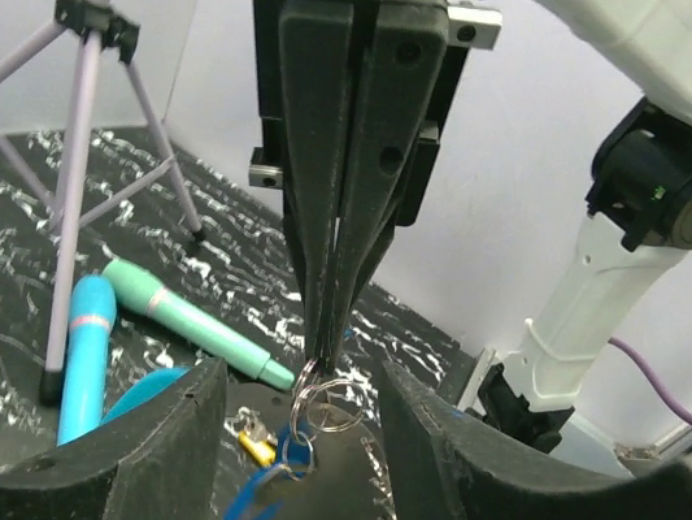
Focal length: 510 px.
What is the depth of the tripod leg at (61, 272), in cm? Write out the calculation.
Real span ≈ 31.1 cm
Edges: (46, 403), (89, 35)
Apparent span = √((89 - 46)² + (403 - 35)²) = 371 px
Distance from the camera = focal length × real span / apparent span = 510 × 31.1 / 371 = 42.8 cm
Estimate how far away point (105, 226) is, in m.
0.663
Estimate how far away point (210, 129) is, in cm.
95.1
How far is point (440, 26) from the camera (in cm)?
14.7
